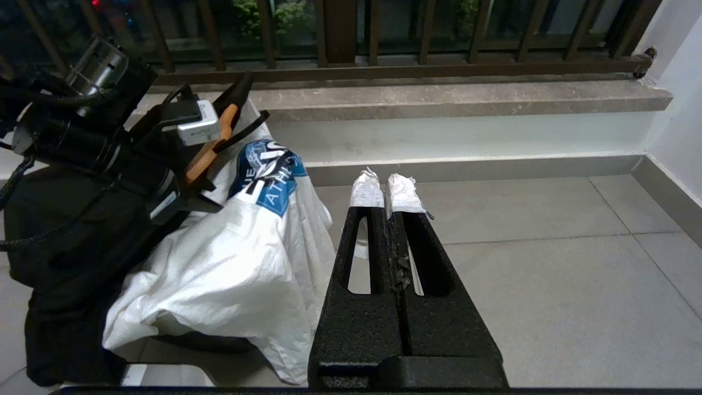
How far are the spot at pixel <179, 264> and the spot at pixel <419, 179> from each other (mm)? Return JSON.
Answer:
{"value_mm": 701}
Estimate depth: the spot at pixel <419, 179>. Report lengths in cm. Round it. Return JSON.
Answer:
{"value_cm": 101}
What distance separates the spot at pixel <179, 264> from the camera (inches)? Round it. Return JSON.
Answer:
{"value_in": 18}
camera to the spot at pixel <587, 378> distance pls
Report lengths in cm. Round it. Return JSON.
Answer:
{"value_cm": 66}
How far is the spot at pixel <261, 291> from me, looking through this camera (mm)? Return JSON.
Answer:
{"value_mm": 466}
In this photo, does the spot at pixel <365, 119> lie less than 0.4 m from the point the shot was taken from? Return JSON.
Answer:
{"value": false}
